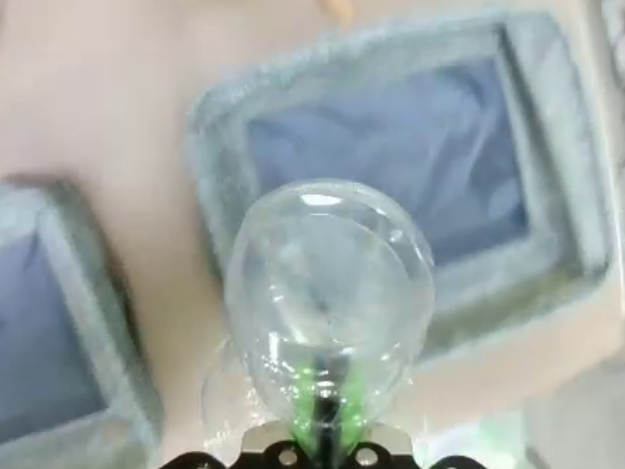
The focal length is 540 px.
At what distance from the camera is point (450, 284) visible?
0.44 metres

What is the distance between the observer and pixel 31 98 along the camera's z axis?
35.7 centimetres

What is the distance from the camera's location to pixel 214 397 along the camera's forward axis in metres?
0.42

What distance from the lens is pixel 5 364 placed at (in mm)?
379

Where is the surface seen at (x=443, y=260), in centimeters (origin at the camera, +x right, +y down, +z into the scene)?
(10.7, 2.1, 43.4)

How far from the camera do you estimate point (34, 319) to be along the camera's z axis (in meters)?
0.38

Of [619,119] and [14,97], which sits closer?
[14,97]

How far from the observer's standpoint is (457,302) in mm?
434

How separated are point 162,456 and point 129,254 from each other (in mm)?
179

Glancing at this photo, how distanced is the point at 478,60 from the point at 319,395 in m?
0.37

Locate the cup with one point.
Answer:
(322, 290)

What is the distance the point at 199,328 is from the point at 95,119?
0.587 feet

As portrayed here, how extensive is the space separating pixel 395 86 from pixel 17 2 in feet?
0.98

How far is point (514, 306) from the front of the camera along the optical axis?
400 mm

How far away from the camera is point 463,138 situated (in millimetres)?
418

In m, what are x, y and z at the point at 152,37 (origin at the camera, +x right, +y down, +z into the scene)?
(-0.117, -0.146, 0.368)

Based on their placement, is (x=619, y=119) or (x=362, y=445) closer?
(x=362, y=445)

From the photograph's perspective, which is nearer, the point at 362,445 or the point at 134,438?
the point at 362,445
